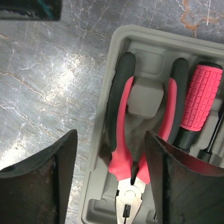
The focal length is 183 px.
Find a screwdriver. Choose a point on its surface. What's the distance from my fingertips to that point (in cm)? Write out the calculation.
Where the fingertips would meet: pixel (110, 134), depth ≈ 14.9 cm
Screwdriver: pixel (200, 97), depth ≈ 14.4 cm
Forward = object depth - fingertip depth = 14.4 - 14.9 = -0.5 cm
Right of the fingertips ≈ 7.1 cm
Down from the fingertips ≈ -2.9 cm
Straight-line distance = √(forward² + right² + down²) = √((-0.5)² + 7.1² + (-2.9)²) = 7.7 cm
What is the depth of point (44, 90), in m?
0.18
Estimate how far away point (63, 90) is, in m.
0.18
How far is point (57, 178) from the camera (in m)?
0.09
